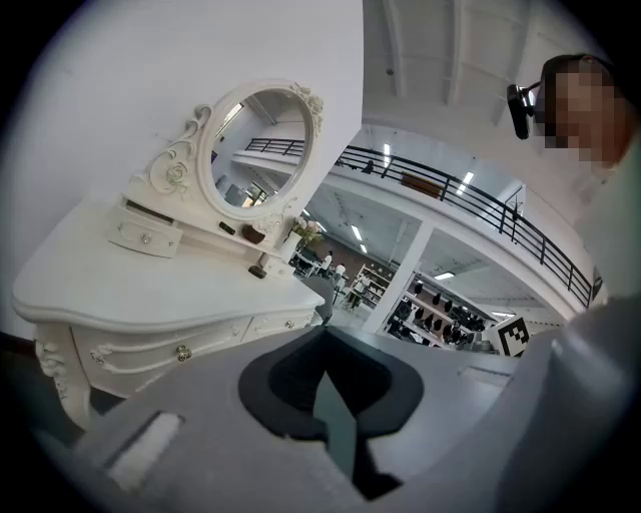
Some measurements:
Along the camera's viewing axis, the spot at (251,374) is 0.051 m out.
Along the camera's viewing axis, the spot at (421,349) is 0.066 m out.
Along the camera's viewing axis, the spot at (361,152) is 3.280 m out.
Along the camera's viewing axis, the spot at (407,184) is 2.663 m out.
